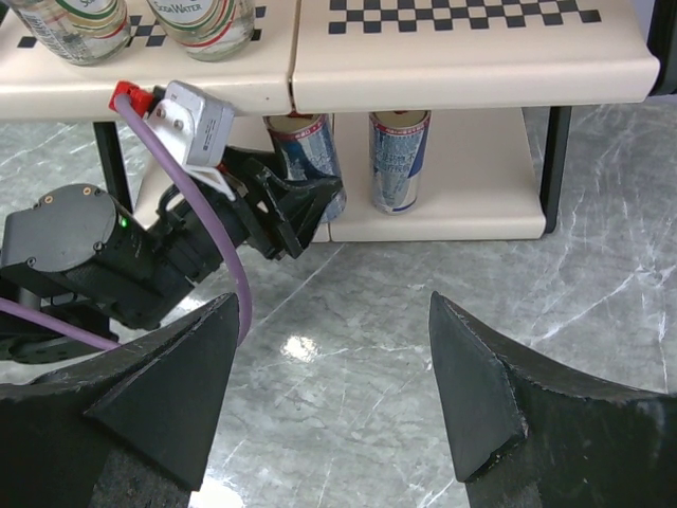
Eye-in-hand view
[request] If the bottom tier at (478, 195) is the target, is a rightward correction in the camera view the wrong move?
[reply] no
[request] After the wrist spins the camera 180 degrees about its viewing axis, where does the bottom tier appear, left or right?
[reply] left
